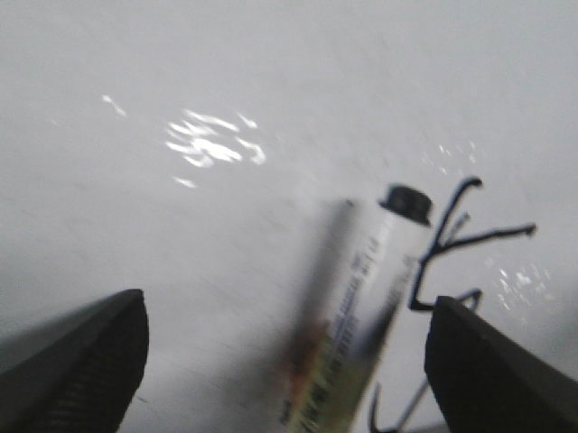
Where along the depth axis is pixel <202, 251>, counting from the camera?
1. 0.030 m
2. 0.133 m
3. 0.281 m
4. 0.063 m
2

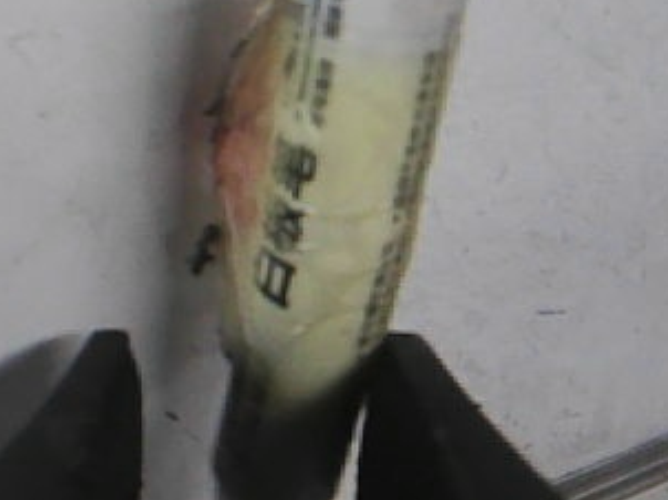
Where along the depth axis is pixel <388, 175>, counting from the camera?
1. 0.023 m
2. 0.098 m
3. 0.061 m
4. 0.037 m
2

